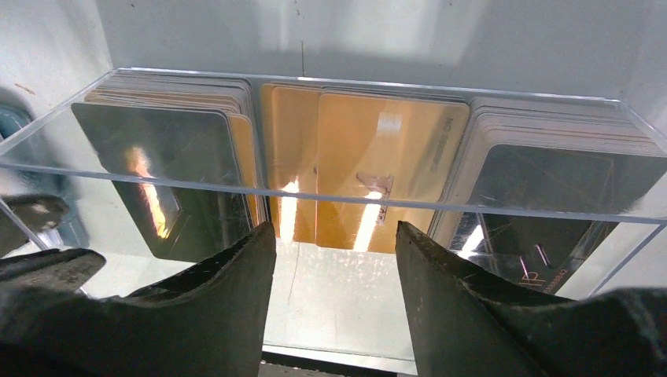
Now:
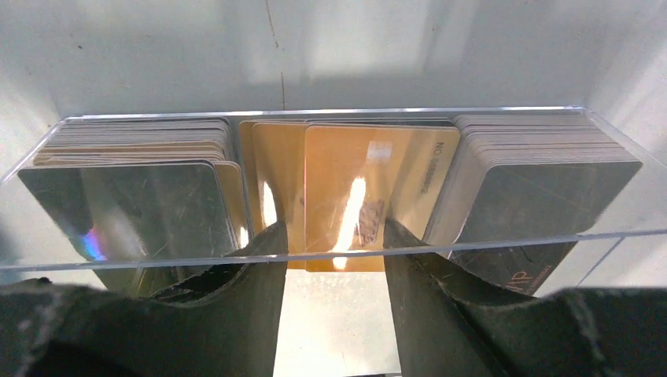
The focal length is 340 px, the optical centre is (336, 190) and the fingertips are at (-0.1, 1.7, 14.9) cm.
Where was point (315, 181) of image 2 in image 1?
[326, 145]
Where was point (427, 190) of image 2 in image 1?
[437, 166]
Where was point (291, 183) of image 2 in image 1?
[303, 148]
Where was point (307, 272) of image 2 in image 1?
[319, 246]
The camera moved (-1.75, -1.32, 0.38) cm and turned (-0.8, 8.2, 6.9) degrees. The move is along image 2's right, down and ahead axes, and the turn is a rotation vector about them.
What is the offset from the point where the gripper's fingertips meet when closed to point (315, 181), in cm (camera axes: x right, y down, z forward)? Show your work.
Match in image 1: (326, 145)
Lens distortion: small
Without the rotation = (326, 145) rotated by (0.8, -8.2, -6.9) degrees = (271, 144)
Shift in x = 271 - 315 = -44 px
Pixels from centre = 271 - 336 = -65 px
Depth = (focal length * move right - pixels from centre * move ahead) / shift = (340 * (-1.75) - (-65) * 0.38) / (-44) = (-595 - (-24.7)) / (-44) = -570.3 / (-44) = 13.0 cm
Right of the camera = (x - centre x) * depth / focal length = (315 - 336) * 13.0 / 340 = -0.8 cm
Down from the camera = (y - centre y) * depth / focal length = (181 - 190) * 13.0 / 340 = -0.3 cm
From the fingertips = (right, down, depth) - fingertips = (-0.8, -0.3, 13.0) - (-0.1, 1.7, 14.9) = (-0.7, -2.0, -1.9) cm
Would closing now pinch that exact spot? no
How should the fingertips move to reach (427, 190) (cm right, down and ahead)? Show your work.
Match in image 1: (437, 166)
Lens distortion: small
Without the rotation = (437, 166) rotated by (0.8, -8.2, -6.9) degrees = (382, 153)
Shift in x = 382 - 427 = -45 px
Pixels from centre = 382 - 336 = 46 px
Depth = (focal length * move right - pixels from centre * move ahead) / shift = (340 * (-1.75) - 46 * 0.38) / (-45) = (-595 - 17.48) / (-45) = -612.48 / (-45) = 13.6 cm
Right of the camera = (x - centre x) * depth / focal length = (427 - 336) * 13.6 / 340 = 3.6 cm
Down from the camera = (y - centre y) * depth / focal length = (190 - 190) * 13.6 / 340 = 0.0 cm
From the fingertips = (right, down, depth) - fingertips = (3.6, 0.0, 13.6) - (-0.1, 1.7, 14.9) = (3.7, -1.7, -1.3) cm
Would closing now pinch that exact spot? no
